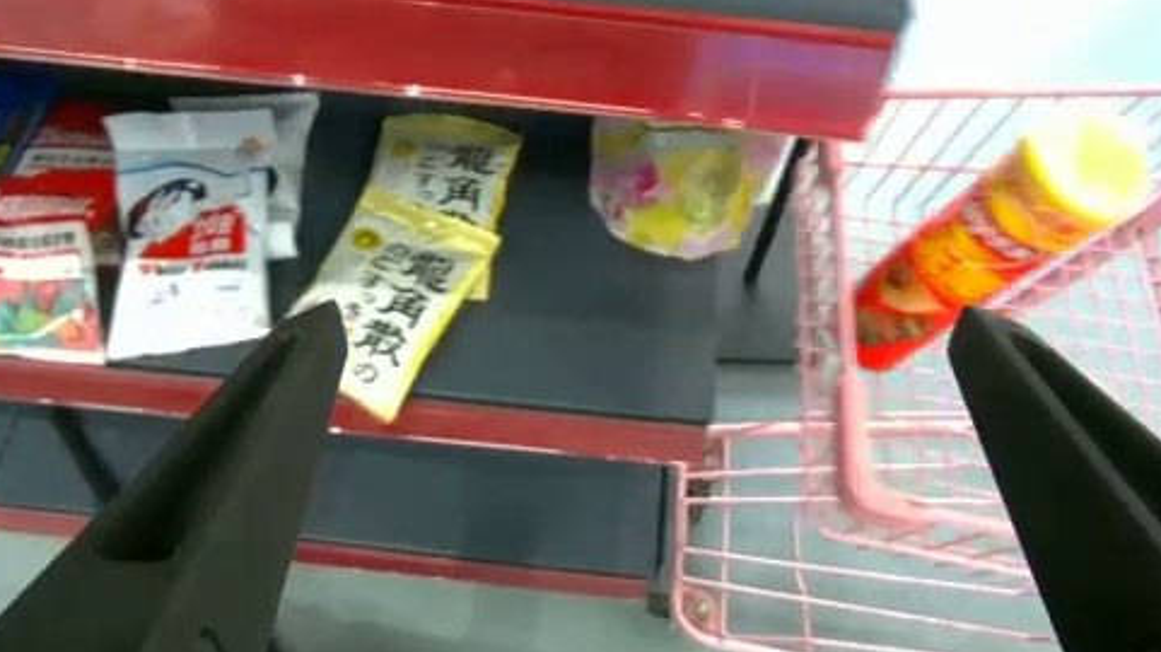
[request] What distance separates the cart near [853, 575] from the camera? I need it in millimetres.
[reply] Somewhere near 1100 millimetres.
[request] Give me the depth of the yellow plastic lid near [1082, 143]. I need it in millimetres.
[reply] Its depth is about 399 millimetres.
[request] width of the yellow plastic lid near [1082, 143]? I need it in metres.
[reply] Something like 0.066 metres.
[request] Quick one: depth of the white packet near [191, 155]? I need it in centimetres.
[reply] Roughly 68.0 centimetres from the viewpoint.
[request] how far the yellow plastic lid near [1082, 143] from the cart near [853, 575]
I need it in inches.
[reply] I get 32.4 inches.
